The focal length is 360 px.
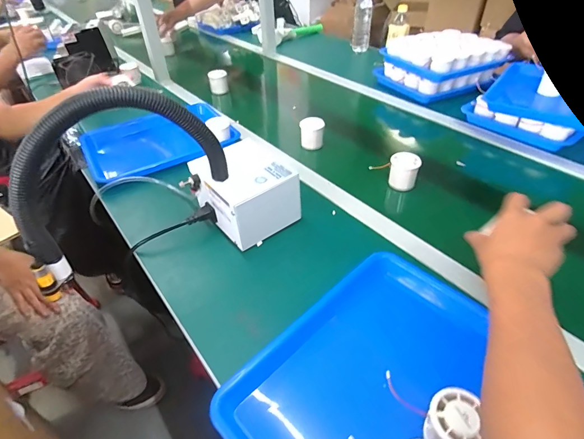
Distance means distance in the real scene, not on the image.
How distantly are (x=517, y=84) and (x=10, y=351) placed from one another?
175.7cm

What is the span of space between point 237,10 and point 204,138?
4.527 ft

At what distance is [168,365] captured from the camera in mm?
1158

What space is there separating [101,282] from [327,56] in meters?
1.29

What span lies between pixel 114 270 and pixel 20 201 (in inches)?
27.53

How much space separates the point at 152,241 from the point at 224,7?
56.08 inches

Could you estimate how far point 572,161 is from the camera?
2.582 ft

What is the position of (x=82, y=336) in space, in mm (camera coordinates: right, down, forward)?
(-487, 271, 827)

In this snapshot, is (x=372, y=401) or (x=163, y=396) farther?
(x=163, y=396)

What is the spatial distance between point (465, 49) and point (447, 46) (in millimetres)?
53

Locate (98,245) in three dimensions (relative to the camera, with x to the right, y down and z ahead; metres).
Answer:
(-0.544, 0.072, 1.003)

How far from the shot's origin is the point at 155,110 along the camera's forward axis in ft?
1.54

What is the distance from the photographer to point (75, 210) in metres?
0.89

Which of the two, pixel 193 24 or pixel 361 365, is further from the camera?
pixel 193 24

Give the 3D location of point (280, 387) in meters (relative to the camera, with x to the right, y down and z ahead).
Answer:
(-0.014, 0.203, 0.432)

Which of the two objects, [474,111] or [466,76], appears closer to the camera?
[474,111]

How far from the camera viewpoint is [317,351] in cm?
45.3

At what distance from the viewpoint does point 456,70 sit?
38.11 inches

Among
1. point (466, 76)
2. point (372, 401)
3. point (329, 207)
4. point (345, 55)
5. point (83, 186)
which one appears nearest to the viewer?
point (372, 401)

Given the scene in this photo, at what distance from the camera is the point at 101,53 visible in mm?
1199

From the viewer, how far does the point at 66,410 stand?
107.7 cm

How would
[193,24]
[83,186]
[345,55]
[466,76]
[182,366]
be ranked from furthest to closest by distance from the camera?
[193,24] → [345,55] → [182,366] → [466,76] → [83,186]

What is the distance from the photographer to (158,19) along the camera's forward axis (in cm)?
137.5
